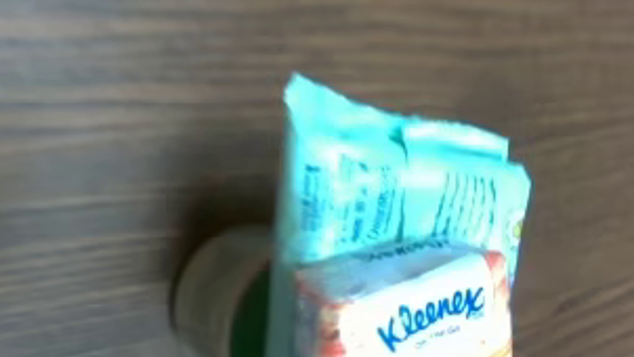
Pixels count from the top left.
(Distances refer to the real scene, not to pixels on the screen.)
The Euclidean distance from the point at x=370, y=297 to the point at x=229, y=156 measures 13.5 centimeters.
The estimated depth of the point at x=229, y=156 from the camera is 28.0 centimeters.
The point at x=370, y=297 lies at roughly 15.9 centimeters from the camera.
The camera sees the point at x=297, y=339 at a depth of 17.1 centimeters.
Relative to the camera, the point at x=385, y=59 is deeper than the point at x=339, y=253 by 13.3 centimeters.
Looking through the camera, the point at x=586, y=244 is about 38.8 centimeters away.
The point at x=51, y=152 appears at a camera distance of 24.4 centimeters.
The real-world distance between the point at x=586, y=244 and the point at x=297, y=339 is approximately 26.4 centimeters.
